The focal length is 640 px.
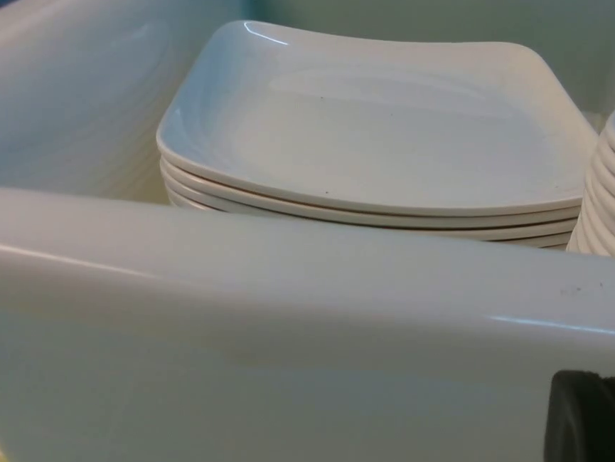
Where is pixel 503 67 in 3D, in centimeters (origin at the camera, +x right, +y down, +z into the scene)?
(13.3, -11.1, 43.0)

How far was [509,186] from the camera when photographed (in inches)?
12.18

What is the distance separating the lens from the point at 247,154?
329mm

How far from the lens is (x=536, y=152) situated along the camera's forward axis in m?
0.341

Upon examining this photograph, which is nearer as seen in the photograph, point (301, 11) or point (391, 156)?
point (391, 156)

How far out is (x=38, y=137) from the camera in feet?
0.911

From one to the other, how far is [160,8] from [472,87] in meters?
0.199

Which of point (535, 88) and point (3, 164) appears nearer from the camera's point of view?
point (3, 164)

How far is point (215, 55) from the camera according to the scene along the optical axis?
0.405 metres

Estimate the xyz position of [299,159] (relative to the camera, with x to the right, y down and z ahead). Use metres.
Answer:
(-0.004, -0.036, 0.328)

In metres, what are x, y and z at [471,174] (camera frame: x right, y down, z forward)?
(0.083, -0.029, 0.320)

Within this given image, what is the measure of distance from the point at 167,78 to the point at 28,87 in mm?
130

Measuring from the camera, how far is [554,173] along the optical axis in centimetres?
31.9

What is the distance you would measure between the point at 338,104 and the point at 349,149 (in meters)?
0.057

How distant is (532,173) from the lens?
1.053ft

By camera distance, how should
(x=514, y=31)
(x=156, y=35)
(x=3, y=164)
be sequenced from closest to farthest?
1. (x=3, y=164)
2. (x=156, y=35)
3. (x=514, y=31)

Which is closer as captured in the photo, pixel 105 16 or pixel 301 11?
pixel 105 16

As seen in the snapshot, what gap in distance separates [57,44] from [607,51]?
0.437 m

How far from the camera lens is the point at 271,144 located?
0.339 metres

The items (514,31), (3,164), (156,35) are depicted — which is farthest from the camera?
(514,31)

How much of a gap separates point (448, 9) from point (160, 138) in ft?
1.094

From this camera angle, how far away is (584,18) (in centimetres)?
52.1

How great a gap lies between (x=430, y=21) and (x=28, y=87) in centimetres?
37.0
